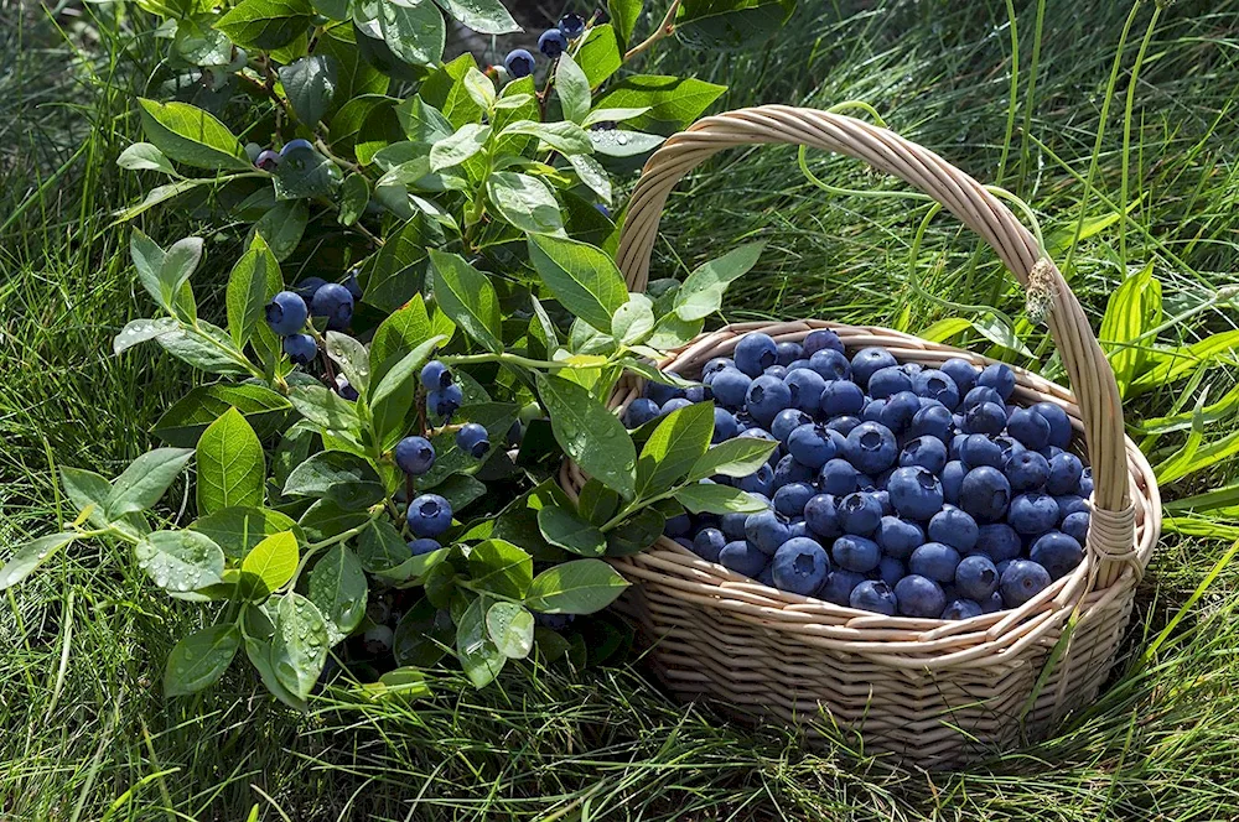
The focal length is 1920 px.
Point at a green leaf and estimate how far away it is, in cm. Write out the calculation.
Position in the image: (663, 99)
Opposite edges: (600, 99), (718, 98)
Size in pixels = sqrt((718 - 600)^2 + (99 - 98)^2) = 118 px
True size ≈ 4.4 cm
Distance = focal length * true size / size in pixels = 1920 * 4.4 / 118 = 71.6 cm
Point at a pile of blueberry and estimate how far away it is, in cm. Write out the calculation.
Position in the image: (886, 478)
Opposite edges: (626, 415), (1087, 530)
Size in pixels = sqrt((1087 - 626)^2 + (530 - 415)^2) = 475 px
True size ≈ 16.0 cm
Distance = focal length * true size / size in pixels = 1920 * 16.0 / 475 = 64.7 cm
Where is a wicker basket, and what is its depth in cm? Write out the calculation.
Position in the image: (869, 650)
Opposite edges: (814, 110), (943, 764)
Size in pixels = sqrt((943 - 814)^2 + (764 - 110)^2) = 667 px
True size ≈ 21.3 cm
Distance = focal length * true size / size in pixels = 1920 * 21.3 / 667 = 61.3 cm
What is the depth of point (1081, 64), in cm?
90.1
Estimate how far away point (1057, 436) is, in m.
0.672
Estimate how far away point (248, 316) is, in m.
0.598
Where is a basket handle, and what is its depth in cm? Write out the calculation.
Position in the image: (974, 217)
Opposite edges: (714, 116), (1123, 428)
Size in pixels = sqrt((1123 - 714)^2 + (428 - 116)^2) = 514 px
True size ≈ 16.1 cm
Distance = focal length * true size / size in pixels = 1920 * 16.1 / 514 = 60.1 cm
